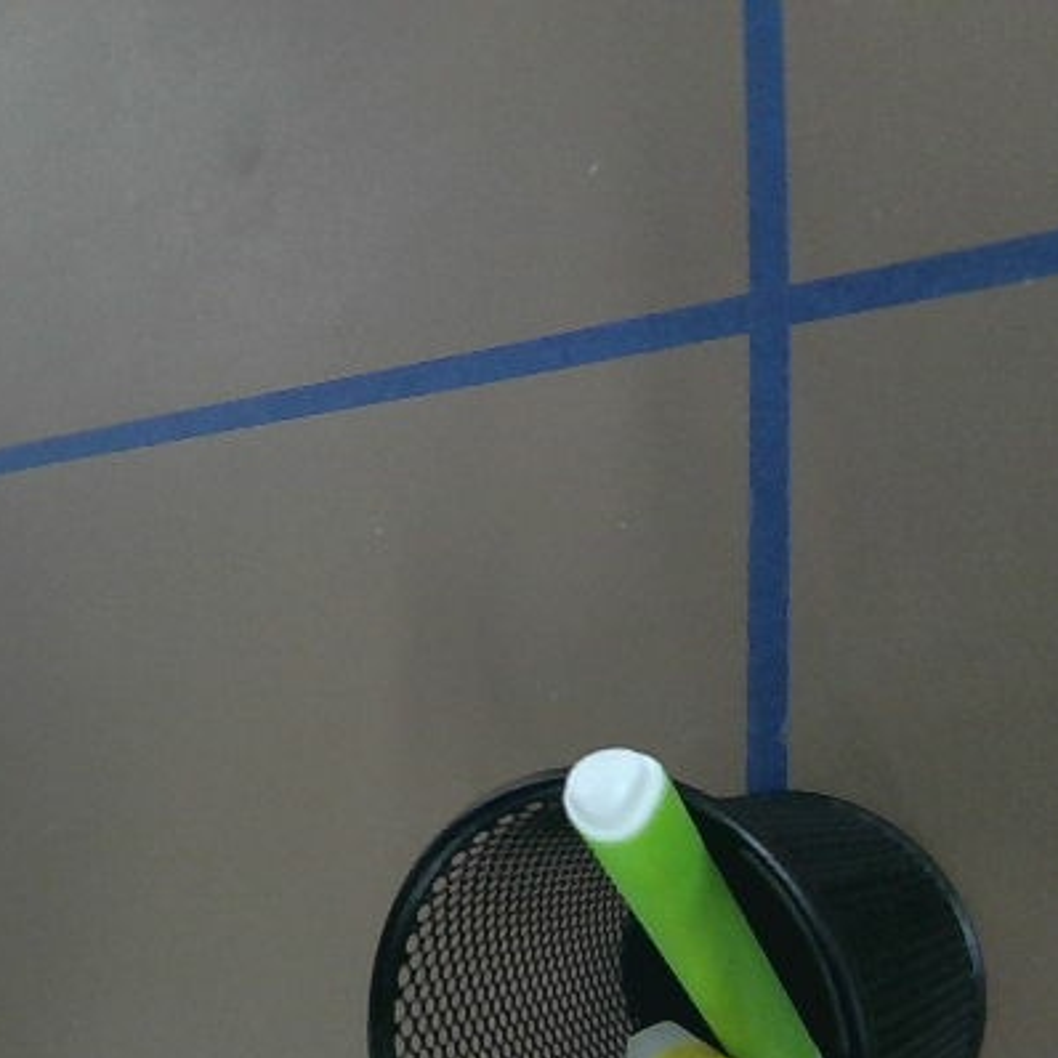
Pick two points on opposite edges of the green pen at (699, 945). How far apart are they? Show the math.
Real span ~ 1.3 cm
Opposite edges: (668, 965), (742, 918)
Span in the image = sqrt((742 - 668)**2 + (965 - 918)**2) = 88 px
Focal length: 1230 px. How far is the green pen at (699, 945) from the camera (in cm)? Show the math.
Distance from the camera = focal length * real span / span in the image = 1230 * 1.3 / 88 = 18.2 cm
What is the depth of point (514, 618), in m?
0.330
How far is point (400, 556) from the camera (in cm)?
35.4
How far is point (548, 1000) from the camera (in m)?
0.266
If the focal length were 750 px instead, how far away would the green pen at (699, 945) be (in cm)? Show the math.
Distance from the camera = focal length * real span / span in the image = 750 * 1.3 / 88 = 11.1 cm
